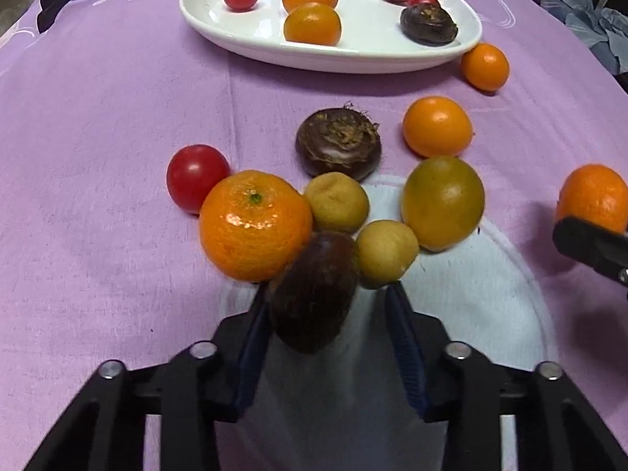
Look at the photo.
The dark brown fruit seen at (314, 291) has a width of 1 inch.
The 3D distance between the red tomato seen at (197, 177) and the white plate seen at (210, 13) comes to 7 inches.
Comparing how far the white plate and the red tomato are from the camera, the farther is the white plate.
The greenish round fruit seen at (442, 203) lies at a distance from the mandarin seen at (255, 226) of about 3 inches.
